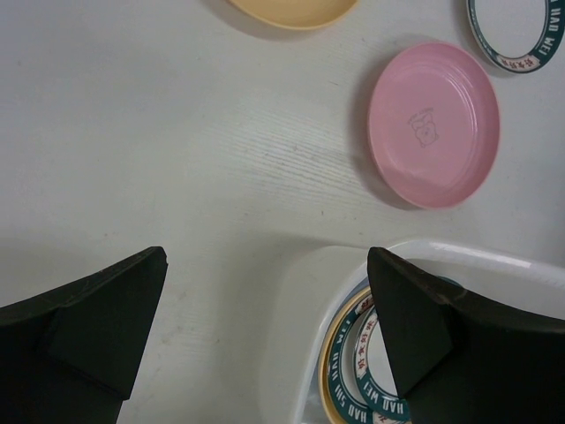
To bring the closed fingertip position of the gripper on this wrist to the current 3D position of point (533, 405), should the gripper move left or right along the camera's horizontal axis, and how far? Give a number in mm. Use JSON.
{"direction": "right", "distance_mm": 48}

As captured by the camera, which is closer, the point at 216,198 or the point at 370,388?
the point at 216,198

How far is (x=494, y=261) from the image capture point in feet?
0.96

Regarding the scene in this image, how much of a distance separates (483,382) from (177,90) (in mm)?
341

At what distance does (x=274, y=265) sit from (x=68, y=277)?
200 millimetres

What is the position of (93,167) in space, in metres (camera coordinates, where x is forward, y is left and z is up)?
(0.316, 0.177, 0.046)

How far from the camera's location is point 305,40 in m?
0.37

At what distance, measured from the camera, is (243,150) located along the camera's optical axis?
0.36 m

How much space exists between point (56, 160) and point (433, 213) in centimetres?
42.5

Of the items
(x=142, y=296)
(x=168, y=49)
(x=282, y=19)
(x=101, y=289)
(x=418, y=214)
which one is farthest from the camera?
(x=418, y=214)

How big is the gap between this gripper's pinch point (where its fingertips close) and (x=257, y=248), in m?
0.23

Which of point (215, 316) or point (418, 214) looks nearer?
point (215, 316)

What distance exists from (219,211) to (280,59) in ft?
0.57

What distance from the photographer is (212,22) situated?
0.34m

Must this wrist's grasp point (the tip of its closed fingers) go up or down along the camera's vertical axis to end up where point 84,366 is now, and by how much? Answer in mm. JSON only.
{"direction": "down", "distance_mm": 21}

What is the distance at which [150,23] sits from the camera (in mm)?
322

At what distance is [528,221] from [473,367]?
54.8 cm

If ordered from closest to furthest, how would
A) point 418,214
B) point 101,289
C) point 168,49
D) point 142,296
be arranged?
1. point 101,289
2. point 142,296
3. point 168,49
4. point 418,214

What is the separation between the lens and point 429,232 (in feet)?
1.48

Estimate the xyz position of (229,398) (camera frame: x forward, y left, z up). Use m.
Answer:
(0.375, 0.061, -0.199)

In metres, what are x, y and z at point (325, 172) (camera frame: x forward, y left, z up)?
(0.394, -0.046, 0.050)

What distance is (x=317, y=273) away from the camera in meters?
0.38

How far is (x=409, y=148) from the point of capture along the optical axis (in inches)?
16.71

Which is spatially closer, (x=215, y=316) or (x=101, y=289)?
(x=101, y=289)

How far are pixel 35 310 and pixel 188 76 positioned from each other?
0.31 meters

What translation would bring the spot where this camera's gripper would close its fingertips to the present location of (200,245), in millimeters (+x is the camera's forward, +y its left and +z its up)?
(204, 80, -13)

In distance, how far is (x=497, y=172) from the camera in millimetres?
482
